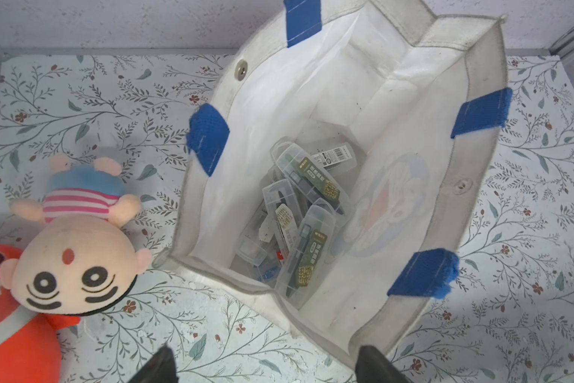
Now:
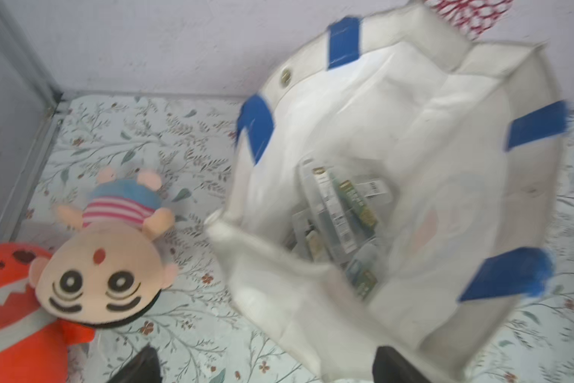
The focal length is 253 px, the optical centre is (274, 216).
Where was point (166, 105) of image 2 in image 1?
[116, 65]
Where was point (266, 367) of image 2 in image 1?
[242, 329]
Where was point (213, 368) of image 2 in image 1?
[195, 335]
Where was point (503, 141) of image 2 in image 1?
[452, 125]
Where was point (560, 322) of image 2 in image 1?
[494, 265]
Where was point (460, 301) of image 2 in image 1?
[389, 294]
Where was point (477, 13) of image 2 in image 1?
out of view
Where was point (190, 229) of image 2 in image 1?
[160, 207]
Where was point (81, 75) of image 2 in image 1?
[5, 29]
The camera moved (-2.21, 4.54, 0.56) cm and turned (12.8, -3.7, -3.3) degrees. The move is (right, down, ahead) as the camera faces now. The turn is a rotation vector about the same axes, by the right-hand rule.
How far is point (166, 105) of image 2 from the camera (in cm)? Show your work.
Same point in image 1: (116, 65)
Lens distortion: small, but non-square pixels can throw off triangulation
Depth by eye: about 47.7 cm
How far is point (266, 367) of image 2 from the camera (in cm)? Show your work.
Same point in image 1: (242, 329)
Lens distortion: small, but non-square pixels can throw off triangulation
Depth by eye: about 30.0 cm
